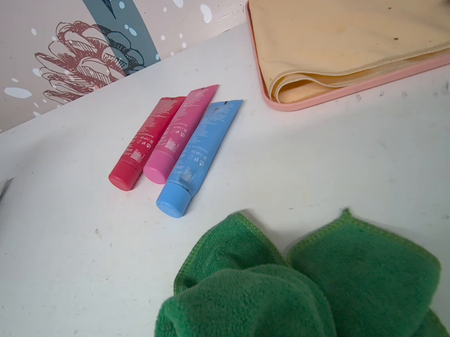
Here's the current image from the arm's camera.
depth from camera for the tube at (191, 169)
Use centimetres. It's roughly 22.5 cm from the lens.
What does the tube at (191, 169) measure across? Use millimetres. That'd be about 30 mm.
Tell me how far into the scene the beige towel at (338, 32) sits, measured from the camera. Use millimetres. About 251 mm.
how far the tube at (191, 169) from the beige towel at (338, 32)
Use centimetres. About 21.3 cm, straight-line.
